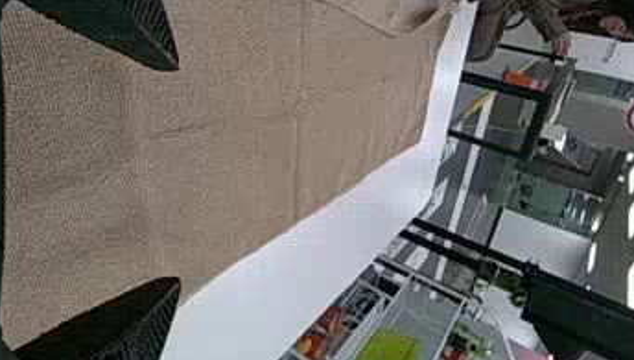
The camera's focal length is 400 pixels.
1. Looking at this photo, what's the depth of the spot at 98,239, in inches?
~11.8 in.
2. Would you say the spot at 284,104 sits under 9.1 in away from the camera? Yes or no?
No.
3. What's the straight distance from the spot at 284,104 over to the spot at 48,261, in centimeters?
~24.3 cm.
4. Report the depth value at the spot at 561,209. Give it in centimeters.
~1025.0 cm.
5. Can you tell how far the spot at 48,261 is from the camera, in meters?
~0.275 m.
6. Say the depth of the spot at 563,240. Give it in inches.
~393.7 in.
